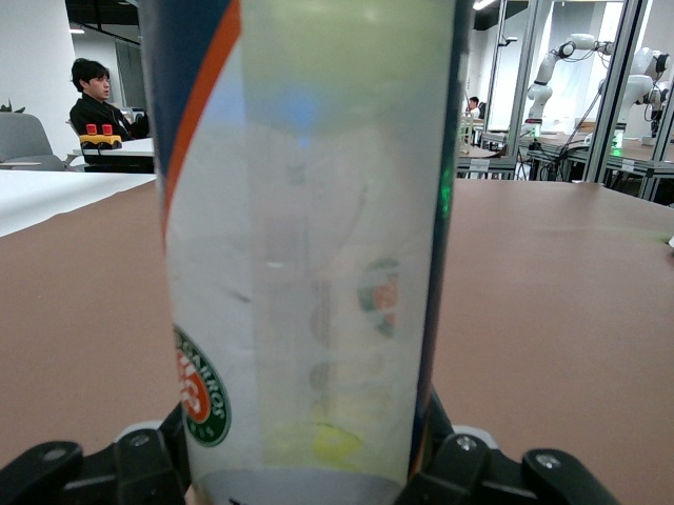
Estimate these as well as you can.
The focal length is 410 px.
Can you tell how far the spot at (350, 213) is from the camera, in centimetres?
~8.0 cm.
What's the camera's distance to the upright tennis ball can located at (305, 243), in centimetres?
~8.2 cm.
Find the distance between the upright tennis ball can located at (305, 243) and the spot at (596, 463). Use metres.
~0.237 m.
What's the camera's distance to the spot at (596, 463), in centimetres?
~22.4 cm.
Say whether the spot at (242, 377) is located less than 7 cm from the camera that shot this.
No.
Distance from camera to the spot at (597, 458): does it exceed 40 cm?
No.
